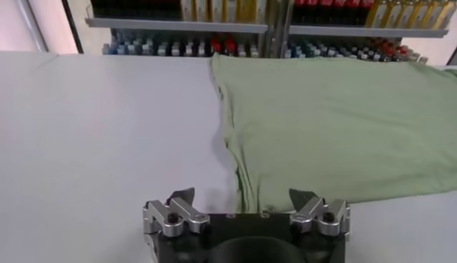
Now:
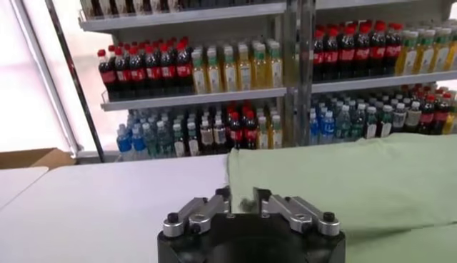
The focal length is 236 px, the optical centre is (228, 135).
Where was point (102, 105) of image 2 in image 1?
[87, 20]
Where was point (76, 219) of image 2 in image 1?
[95, 84]
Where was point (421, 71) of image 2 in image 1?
[387, 26]
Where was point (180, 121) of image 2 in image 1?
[165, 47]
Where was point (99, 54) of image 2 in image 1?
out of view
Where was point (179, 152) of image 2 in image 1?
hidden
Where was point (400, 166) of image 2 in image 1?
[333, 76]
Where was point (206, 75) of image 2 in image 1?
[193, 1]
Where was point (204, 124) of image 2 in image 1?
[188, 52]
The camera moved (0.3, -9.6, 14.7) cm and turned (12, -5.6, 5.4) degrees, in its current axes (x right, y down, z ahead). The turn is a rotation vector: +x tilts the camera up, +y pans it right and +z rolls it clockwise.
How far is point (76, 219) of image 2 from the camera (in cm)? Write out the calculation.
Match in image 1: (95, 84)
Lens distortion: small
With the camera's turn undone = (95, 84) rotated by (-12, 5.6, -5.4) degrees = (124, 146)
Shift in y = 146 − 219 = -73 px
Pixels from centre = 146 − 135 = 11 px
Depth = (focal length × move down − pixels from centre × move ahead) / shift = (236 × (-9.6) − 11 × 14.7) / (-73) = (-2265.6 − 161.7) / (-73) = -2427.3 / (-73) = 33.3 cm
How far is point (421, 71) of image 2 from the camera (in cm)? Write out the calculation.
Match in image 1: (387, 26)
Lens distortion: small
With the camera's turn undone = (387, 26) rotated by (-12, 5.6, -5.4) degrees = (399, 61)
Shift in x = 399 − 421 = -22 px
Pixels from centre = 399 − 228 = 171 px
Depth = (focal length × move right − pixels from centre × move ahead) / shift = (236 × 0.3 − 171 × 14.7) / (-22) = (70.8 − 2513.7) / (-22) = -2442.9 / (-22) = 111.0 cm
